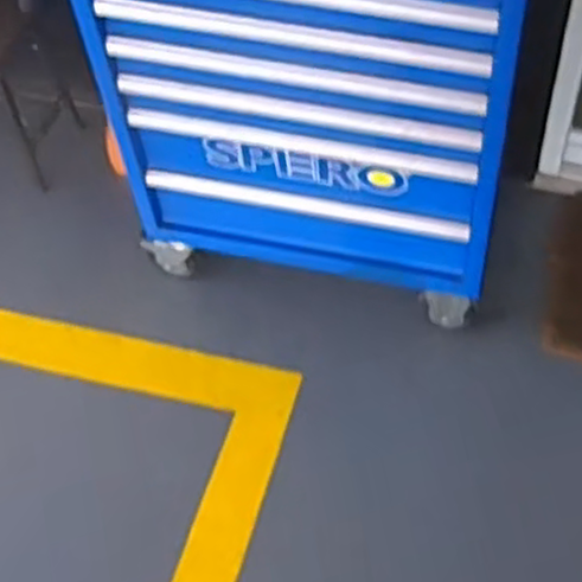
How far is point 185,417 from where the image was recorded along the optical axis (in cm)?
172.1

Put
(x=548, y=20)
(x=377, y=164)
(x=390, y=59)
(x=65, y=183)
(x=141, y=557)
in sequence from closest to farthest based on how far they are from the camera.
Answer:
(x=390, y=59)
(x=377, y=164)
(x=548, y=20)
(x=141, y=557)
(x=65, y=183)

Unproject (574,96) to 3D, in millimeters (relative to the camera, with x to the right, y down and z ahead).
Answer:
(580, -397, 1713)

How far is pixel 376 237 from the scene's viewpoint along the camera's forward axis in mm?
1585

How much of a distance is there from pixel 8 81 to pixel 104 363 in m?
0.620

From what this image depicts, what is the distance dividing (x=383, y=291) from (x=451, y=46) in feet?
2.240

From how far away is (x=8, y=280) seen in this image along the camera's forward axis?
7.161 ft

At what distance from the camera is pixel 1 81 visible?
182.9cm

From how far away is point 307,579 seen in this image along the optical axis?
60.93 inches

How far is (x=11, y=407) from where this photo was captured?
1777 millimetres

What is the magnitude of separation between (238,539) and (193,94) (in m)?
0.764

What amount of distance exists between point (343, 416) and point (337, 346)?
169mm

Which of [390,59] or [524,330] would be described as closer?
[390,59]

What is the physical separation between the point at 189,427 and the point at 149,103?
0.621 m

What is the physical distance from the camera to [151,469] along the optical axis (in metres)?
1.744

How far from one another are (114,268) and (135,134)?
70.2cm

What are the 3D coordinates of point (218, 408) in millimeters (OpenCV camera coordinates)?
(-129, 214, 1702)

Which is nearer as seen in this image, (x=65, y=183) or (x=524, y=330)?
(x=524, y=330)

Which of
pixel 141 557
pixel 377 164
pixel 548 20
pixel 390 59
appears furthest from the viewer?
pixel 141 557

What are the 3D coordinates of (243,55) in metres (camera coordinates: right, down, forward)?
(-0.073, -0.365, 1.343)

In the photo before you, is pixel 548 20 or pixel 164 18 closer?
pixel 164 18

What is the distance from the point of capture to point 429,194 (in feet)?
4.687

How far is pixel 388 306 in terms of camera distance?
1.767m
